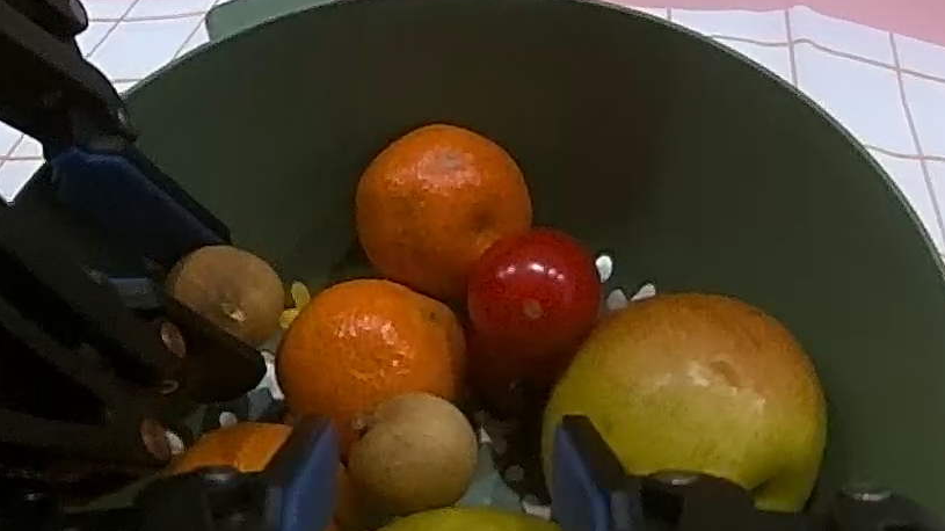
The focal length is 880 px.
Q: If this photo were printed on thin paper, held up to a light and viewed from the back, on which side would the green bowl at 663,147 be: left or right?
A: Left
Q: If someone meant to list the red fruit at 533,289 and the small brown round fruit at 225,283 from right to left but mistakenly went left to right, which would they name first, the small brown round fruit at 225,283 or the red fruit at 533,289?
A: The small brown round fruit
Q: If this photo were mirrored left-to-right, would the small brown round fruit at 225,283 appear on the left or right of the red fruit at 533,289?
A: Right
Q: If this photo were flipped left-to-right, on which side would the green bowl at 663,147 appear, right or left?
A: Left
